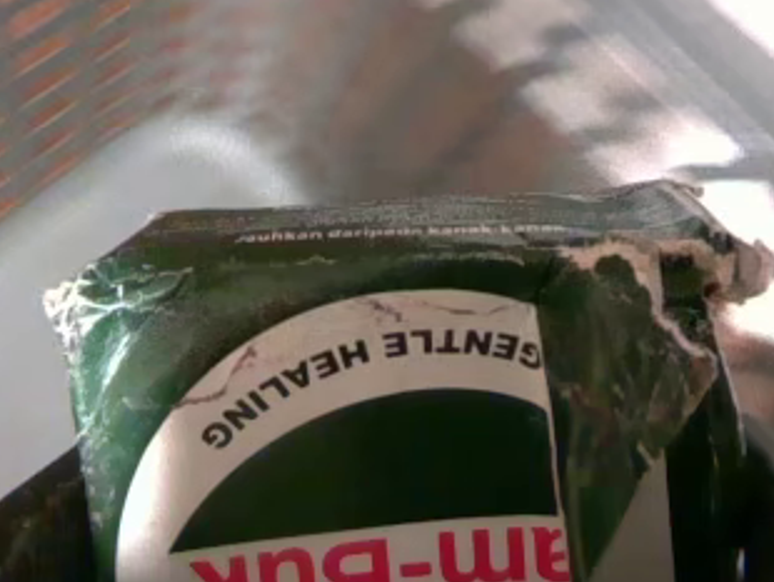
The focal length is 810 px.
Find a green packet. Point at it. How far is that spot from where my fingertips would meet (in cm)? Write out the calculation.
Where the fingertips would meet: pixel (408, 466), depth ≈ 9.5 cm
Green packet: pixel (395, 380), depth ≈ 7.0 cm
Ahead = object depth - fingertip depth = 7.0 - 9.5 = -2.5 cm
Right of the fingertips ≈ -0.1 cm
Down from the fingertips ≈ -1.6 cm
Distance = √(ahead² + right² + down²) = √((-2.5)² + (-0.1)² + (-1.6)²) = 3.0 cm
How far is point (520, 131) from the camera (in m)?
0.327
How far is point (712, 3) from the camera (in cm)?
27.1
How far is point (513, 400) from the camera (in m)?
0.071
